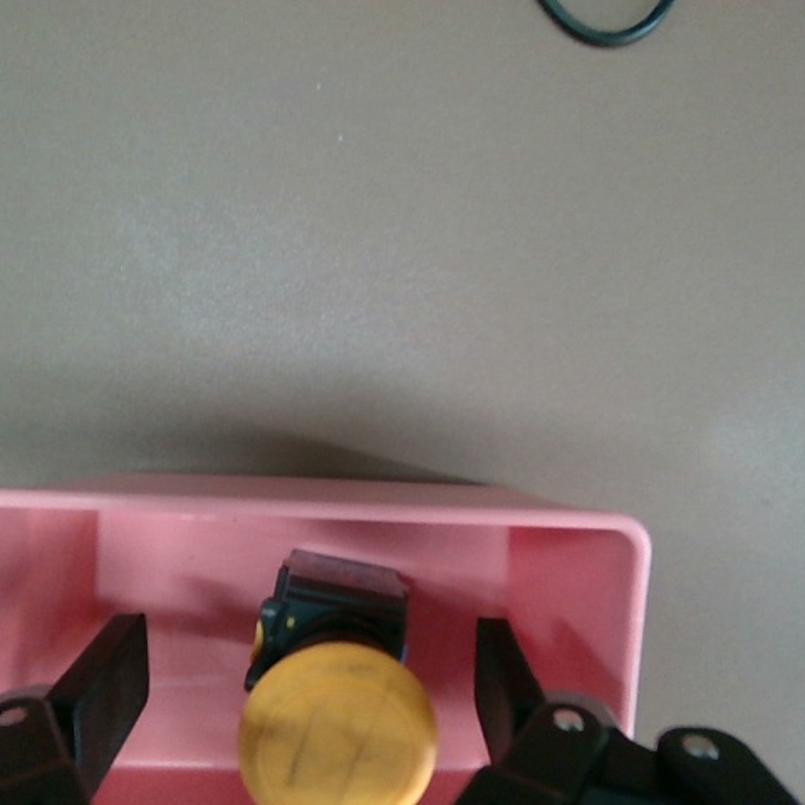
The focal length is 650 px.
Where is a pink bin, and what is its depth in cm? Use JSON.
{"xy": [181, 549], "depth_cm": 19.7}
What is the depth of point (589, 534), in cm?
15.5
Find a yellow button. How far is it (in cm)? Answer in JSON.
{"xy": [339, 730], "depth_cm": 12.1}
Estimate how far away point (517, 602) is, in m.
0.196
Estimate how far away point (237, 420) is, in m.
0.198
